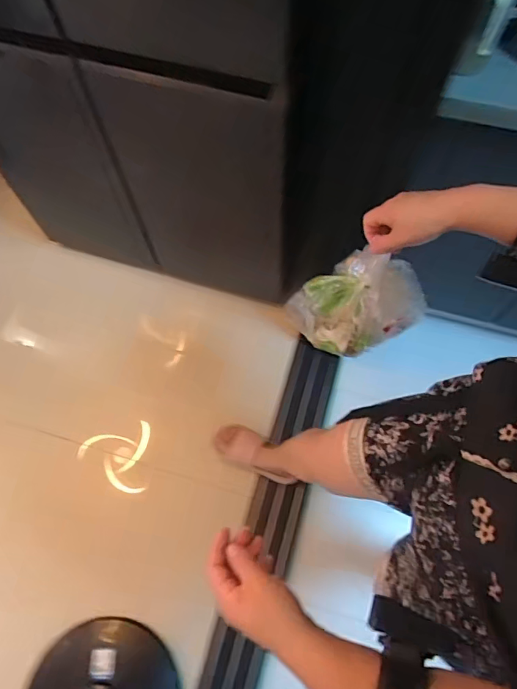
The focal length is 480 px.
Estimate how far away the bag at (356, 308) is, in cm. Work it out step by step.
Edges: (304, 337), (412, 268)
Real size ~ 19.0 cm
Size in the image = sqrt((412 - 304)**2 + (337 - 268)**2) = 128 px
Distance = focal length * real size / size in the image = 480 * 19.0 / 128 = 71.2 cm
